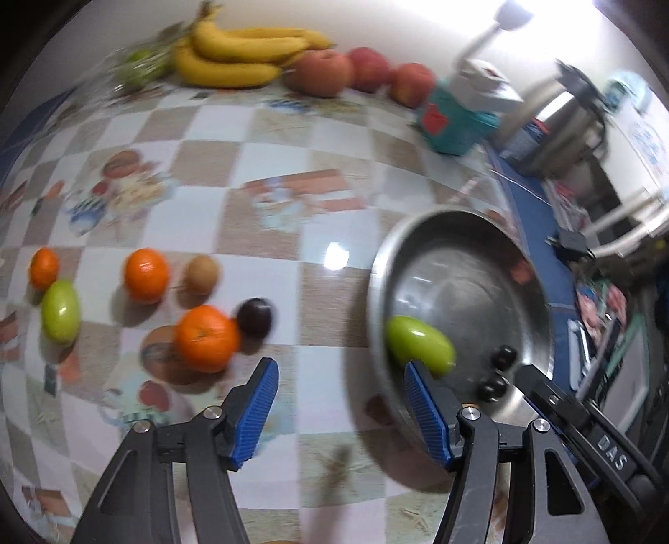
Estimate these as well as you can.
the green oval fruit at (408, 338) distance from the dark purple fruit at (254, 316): 10.1 cm
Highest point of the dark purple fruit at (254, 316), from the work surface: 1.9 cm
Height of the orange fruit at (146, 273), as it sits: 3.3 cm
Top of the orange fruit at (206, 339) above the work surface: 3.3 cm
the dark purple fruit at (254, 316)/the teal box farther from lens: The teal box
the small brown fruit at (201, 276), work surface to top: 2.0 cm
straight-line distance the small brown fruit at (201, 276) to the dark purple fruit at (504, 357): 26.0 cm
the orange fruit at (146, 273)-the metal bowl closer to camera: The orange fruit
